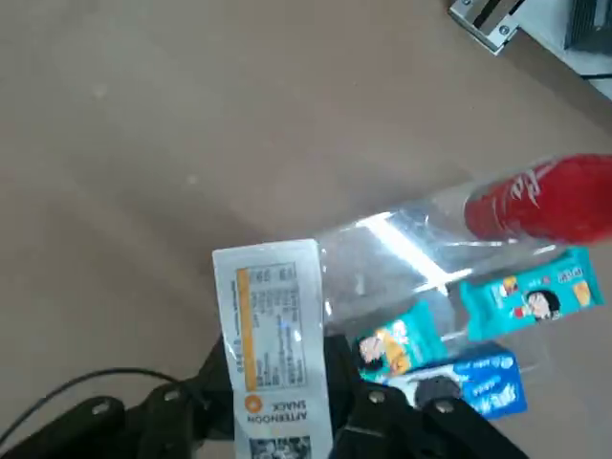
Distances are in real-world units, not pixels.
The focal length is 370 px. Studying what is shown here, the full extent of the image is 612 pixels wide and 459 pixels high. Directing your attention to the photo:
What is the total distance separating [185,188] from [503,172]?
0.406m

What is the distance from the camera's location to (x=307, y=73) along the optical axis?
472mm

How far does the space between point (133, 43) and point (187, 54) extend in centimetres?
7.5

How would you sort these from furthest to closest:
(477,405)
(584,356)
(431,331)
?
(584,356) > (477,405) > (431,331)

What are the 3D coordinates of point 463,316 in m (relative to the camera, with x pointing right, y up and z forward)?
(0.161, -0.086, 0.385)

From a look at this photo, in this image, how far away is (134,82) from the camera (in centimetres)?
48.2

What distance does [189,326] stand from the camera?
1.569 feet

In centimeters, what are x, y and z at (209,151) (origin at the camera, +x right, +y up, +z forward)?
(-12.8, 10.6, 47.7)

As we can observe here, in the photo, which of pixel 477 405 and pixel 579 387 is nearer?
pixel 477 405

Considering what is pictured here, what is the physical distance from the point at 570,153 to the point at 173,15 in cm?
53.8

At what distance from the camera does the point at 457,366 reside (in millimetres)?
380

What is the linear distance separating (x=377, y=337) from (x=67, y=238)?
41.8cm

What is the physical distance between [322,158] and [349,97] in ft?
0.279

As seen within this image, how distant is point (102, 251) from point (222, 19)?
1.120 ft

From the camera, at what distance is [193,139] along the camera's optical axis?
478 millimetres

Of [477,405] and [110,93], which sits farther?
[110,93]

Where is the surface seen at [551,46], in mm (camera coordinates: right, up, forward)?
(306, 236, 463)

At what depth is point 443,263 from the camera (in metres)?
0.318

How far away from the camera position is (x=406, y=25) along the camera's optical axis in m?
0.467

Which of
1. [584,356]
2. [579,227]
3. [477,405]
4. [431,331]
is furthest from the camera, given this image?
[584,356]

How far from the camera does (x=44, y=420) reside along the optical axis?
485 millimetres

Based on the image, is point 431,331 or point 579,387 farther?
point 579,387

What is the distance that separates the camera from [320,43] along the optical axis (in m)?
0.471
